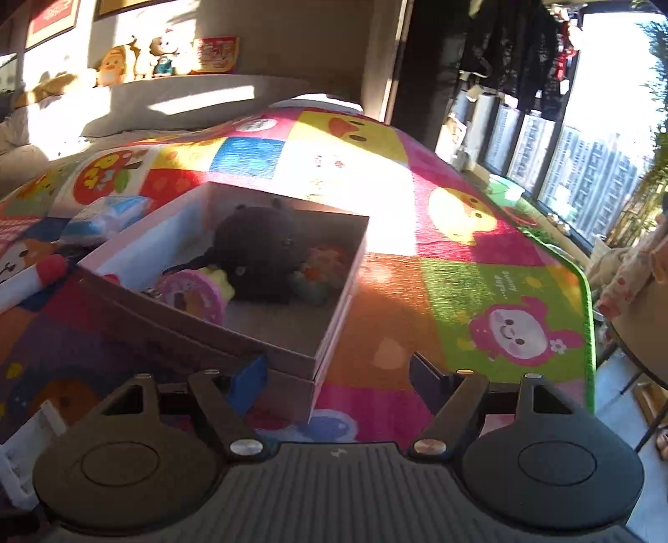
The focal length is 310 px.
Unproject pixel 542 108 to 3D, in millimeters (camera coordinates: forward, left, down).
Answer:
(1332, -1205, -1022)

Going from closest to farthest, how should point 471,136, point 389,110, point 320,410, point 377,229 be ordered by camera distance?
point 320,410 < point 377,229 < point 389,110 < point 471,136

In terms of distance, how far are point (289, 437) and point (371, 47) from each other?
1.26 meters

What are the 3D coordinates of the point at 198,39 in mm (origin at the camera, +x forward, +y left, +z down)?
(1127, 724, -1256)

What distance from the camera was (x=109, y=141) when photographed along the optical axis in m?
1.00

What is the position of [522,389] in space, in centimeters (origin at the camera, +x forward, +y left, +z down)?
(7.4, -5.3, 3.1)

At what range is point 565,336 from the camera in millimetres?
271

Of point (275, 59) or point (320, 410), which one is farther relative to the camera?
point (275, 59)

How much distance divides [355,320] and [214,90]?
1384 mm

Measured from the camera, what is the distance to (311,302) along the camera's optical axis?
0.854ft

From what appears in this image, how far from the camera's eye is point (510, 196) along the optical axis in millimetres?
2338

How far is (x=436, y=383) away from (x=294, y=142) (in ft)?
1.48

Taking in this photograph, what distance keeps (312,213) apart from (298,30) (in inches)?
56.88

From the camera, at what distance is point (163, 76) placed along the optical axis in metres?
1.19

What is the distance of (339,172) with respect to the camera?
0.43 meters

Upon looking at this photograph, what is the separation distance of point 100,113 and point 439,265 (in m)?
1.81

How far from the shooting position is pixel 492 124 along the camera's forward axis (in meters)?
3.14

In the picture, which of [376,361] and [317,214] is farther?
[317,214]

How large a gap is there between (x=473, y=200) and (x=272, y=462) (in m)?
0.51

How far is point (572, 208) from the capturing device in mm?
2051

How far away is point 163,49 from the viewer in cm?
110.4

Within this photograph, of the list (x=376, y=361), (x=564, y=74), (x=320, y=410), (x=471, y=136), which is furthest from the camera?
(x=471, y=136)

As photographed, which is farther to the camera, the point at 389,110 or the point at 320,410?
the point at 389,110
